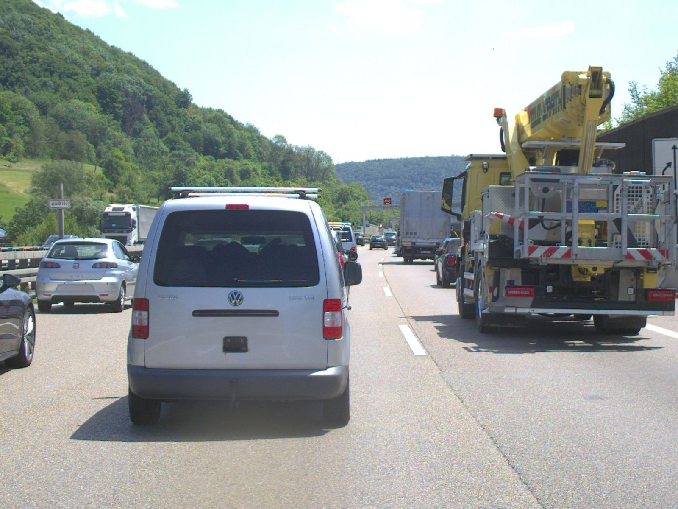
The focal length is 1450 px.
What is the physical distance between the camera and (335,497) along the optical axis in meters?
8.51

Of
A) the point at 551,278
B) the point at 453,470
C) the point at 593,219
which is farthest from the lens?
the point at 551,278

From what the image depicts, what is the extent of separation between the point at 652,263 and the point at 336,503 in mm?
11555

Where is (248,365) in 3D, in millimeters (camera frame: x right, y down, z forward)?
(-659, 803, 10548)

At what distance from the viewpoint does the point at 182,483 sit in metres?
9.00

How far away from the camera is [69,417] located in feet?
40.1

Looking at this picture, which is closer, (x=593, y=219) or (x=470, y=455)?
(x=470, y=455)

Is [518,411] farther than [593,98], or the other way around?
[593,98]

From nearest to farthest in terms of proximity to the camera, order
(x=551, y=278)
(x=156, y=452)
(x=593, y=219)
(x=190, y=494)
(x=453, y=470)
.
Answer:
(x=190, y=494) → (x=453, y=470) → (x=156, y=452) → (x=593, y=219) → (x=551, y=278)

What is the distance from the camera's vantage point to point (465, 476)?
9231mm

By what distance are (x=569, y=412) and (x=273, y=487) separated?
444cm

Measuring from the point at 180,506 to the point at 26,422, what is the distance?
395cm

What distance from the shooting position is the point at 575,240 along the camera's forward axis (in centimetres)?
2160

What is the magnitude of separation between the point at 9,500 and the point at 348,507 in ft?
6.38

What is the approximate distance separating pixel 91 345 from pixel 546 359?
5.97 meters

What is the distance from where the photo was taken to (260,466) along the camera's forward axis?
955 centimetres

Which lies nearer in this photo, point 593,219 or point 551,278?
point 593,219

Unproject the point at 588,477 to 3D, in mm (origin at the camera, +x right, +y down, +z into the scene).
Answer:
(1573, 1399, 9161)

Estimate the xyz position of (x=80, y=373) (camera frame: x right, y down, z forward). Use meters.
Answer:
(-2.80, 1.28, 15.74)

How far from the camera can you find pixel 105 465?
31.5 ft

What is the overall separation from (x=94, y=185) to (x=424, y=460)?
108 feet

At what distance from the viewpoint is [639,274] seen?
21.0 meters

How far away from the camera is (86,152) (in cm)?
4185
